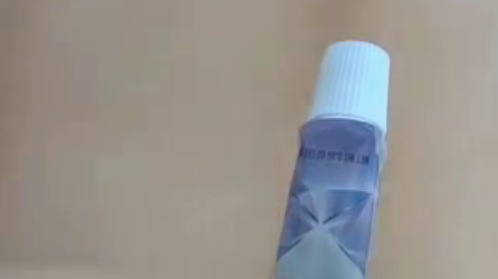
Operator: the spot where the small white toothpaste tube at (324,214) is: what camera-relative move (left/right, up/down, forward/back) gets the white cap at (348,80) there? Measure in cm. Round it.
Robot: 1 centimetre to the left, 3 centimetres down and 1 centimetre back
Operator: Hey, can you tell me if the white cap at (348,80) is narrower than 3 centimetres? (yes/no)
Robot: yes
